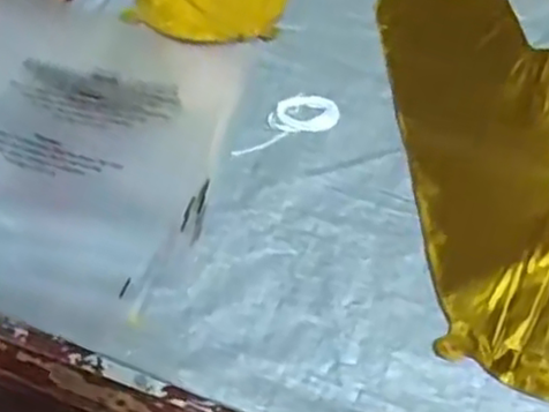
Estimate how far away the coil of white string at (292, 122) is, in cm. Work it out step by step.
Edges: (231, 151), (339, 120)
Physical size ≈ 7.9 cm
Size in the image = √((339 − 231)² + (151 − 120)²) = 112 px
Focal length ≈ 740 px
Depth = focal length × physical size ÷ size in the image = 740 × 7.9 ÷ 112 = 52.2 cm
